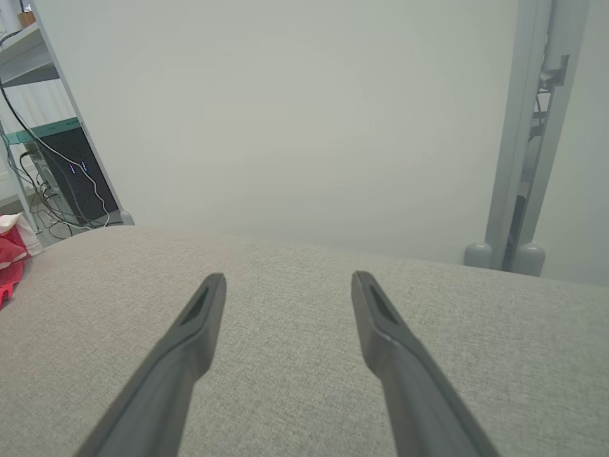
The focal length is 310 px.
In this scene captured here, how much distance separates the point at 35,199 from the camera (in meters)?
1.62

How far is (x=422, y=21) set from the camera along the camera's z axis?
0.45 m

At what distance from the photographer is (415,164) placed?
1.752 ft

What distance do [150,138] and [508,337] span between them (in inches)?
32.70

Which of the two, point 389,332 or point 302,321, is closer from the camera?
point 389,332

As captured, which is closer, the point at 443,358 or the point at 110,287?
the point at 443,358

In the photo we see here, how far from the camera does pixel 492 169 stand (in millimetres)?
490

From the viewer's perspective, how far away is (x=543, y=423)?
142mm

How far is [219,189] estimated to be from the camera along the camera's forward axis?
75.3 centimetres

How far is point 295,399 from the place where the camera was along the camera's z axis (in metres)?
0.17

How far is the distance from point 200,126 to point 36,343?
559mm

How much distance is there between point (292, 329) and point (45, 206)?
6.582 feet

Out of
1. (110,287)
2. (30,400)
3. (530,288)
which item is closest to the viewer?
(30,400)

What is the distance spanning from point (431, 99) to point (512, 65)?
4.03 inches

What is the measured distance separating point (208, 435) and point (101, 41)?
873 millimetres

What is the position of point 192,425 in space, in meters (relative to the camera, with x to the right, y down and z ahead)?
(-0.060, 0.106, 0.156)

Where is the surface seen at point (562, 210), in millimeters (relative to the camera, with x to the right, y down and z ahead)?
(379, -26, 479)

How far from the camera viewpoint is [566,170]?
1.496 feet

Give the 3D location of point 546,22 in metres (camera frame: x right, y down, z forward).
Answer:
(0.293, -0.249, 0.401)

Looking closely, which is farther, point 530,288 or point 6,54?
point 6,54

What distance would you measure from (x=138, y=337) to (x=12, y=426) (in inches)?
3.48

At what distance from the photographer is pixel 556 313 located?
21.3cm

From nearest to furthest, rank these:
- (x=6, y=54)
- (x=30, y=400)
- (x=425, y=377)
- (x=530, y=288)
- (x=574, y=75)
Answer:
(x=425, y=377)
(x=30, y=400)
(x=530, y=288)
(x=574, y=75)
(x=6, y=54)
